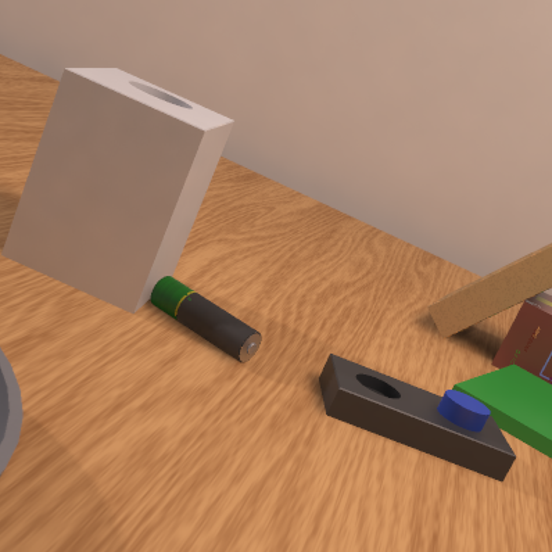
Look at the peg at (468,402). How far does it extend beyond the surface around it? About 0.008 meters.
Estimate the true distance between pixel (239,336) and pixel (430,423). About 0.082 meters.
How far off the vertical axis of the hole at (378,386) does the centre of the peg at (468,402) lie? About 0.036 meters.
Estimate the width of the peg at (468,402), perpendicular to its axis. About 0.020 meters.
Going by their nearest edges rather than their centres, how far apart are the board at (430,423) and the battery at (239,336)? About 0.030 meters.
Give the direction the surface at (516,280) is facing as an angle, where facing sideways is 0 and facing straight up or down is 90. About 0°.
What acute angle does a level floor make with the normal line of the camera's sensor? About 13°.
